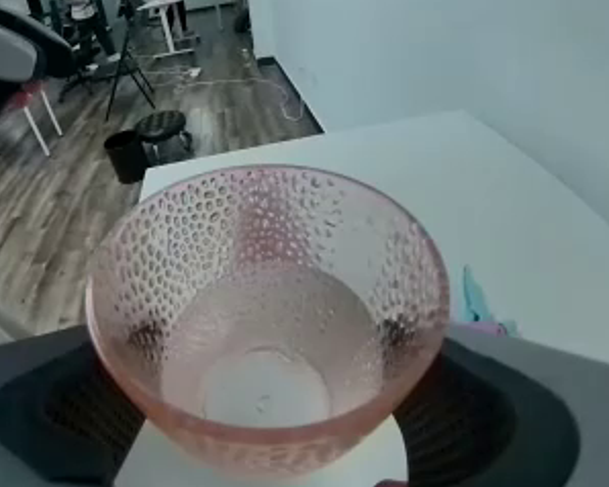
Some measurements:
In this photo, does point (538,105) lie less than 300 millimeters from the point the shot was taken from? no
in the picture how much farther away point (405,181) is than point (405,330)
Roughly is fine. about 342 millimeters
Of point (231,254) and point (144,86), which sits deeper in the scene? point (144,86)
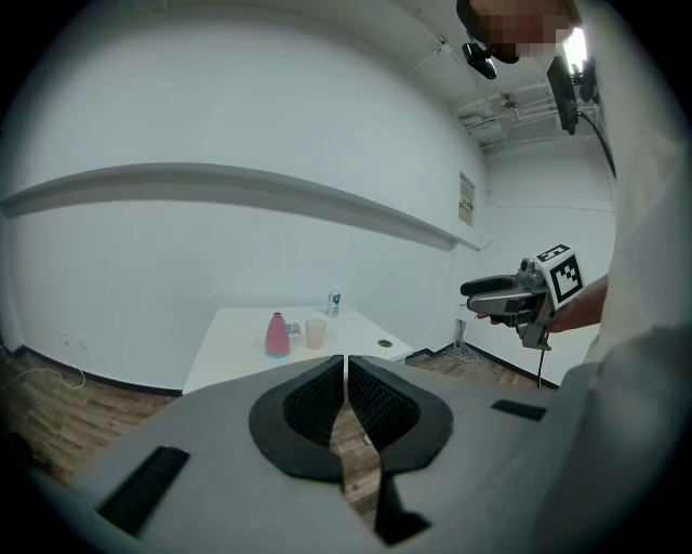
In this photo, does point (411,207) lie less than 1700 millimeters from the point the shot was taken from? yes
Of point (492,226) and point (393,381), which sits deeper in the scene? point (492,226)
